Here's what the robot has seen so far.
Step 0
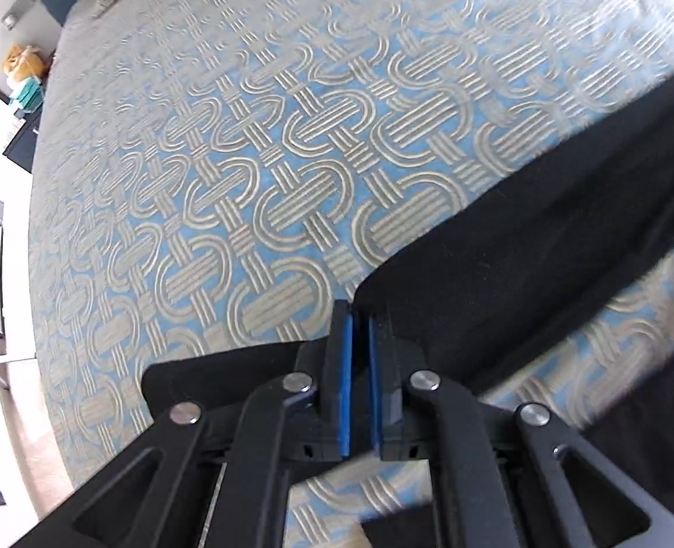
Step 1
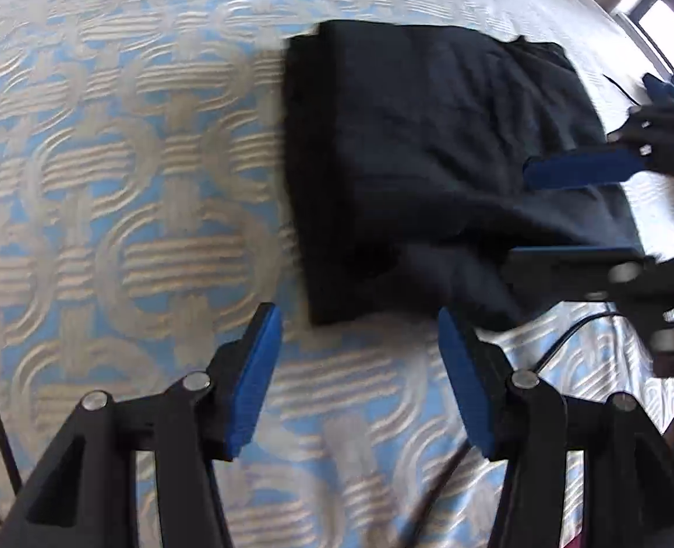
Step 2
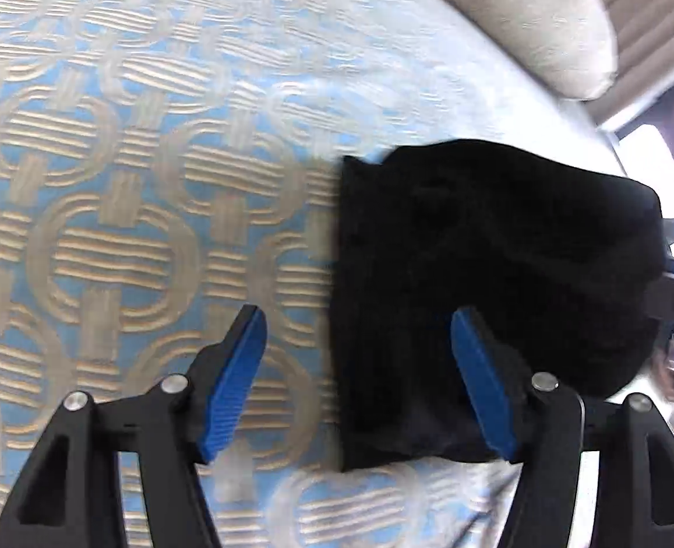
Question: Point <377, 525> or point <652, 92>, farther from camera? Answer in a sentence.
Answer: Between point <377, 525> and point <652, 92>, the more distant from the lens is point <652, 92>.

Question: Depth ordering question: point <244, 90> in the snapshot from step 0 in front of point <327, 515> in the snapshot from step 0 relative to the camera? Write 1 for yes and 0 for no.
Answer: 0

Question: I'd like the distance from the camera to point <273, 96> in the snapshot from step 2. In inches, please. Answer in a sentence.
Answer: The camera sees point <273, 96> in the snapshot from step 2 at a depth of 8.9 inches.

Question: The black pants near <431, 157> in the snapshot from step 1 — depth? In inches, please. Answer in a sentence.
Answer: The black pants near <431, 157> in the snapshot from step 1 appears at a camera distance of 5.8 inches.

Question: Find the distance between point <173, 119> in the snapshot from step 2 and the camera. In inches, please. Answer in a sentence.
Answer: The range from the camera to point <173, 119> in the snapshot from step 2 is 7.0 inches.

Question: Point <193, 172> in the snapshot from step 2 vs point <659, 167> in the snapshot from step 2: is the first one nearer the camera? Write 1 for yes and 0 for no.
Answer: 1

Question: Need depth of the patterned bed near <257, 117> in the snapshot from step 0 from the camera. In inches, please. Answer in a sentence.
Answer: Measured from the camera, the patterned bed near <257, 117> in the snapshot from step 0 is 12.4 inches away.

